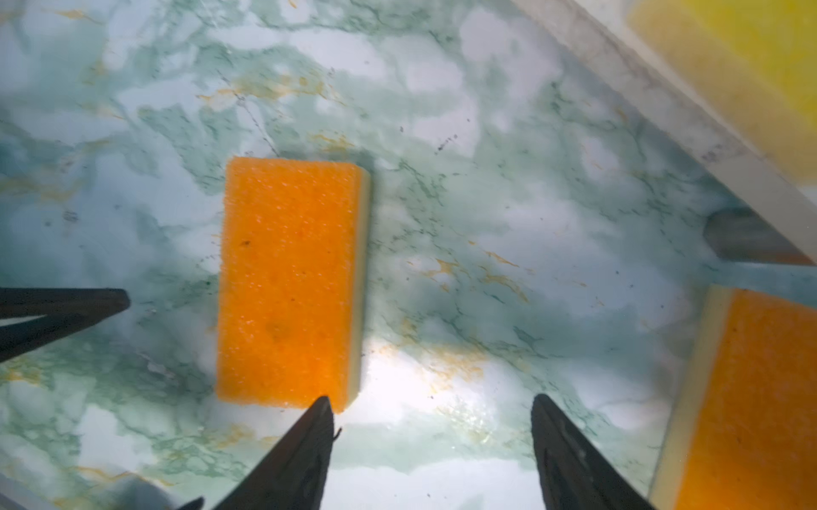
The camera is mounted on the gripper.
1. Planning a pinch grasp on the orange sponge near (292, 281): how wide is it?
Just about 7.2 centimeters.
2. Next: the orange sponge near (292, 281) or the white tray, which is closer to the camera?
The white tray is nearer.
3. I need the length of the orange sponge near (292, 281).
Looks like 11.5 centimeters.
